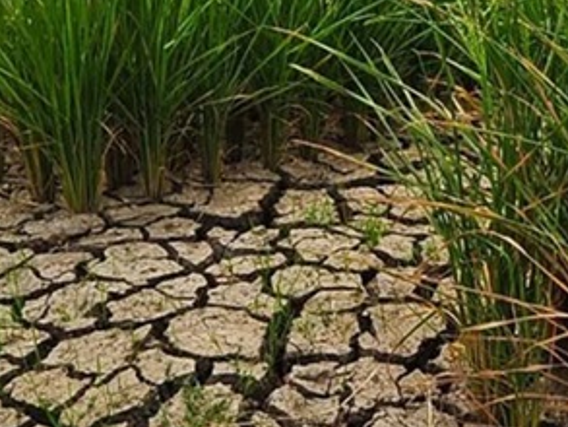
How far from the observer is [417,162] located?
2.63 metres

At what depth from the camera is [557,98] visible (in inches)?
54.0

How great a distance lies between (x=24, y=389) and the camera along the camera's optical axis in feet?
5.58

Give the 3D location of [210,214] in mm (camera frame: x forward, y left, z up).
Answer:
(2369, 175, -2)

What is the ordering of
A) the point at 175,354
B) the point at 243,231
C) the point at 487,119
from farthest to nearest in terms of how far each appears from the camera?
the point at 243,231 → the point at 175,354 → the point at 487,119

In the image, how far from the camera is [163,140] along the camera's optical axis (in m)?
2.42

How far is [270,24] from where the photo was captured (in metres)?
2.43

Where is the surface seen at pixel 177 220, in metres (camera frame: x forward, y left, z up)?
(2.35, 0.25, -0.02)

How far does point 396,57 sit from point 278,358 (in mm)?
1224

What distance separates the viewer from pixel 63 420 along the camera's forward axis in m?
1.61

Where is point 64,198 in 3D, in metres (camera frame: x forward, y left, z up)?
(2.41, 0.53, 0.04)

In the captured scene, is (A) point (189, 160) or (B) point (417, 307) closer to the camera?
(B) point (417, 307)

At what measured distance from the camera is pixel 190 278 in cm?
208

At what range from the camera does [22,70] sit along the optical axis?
2242 millimetres

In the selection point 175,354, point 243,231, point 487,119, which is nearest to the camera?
point 487,119

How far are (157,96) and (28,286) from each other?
54cm

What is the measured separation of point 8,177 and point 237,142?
618 millimetres

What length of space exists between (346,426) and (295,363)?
199 mm

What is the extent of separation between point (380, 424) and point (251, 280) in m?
0.57

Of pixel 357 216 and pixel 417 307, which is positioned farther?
pixel 357 216

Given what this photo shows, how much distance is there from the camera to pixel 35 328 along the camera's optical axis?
1.89 m

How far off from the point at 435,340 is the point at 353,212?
0.63m

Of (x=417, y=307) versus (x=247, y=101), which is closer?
(x=417, y=307)
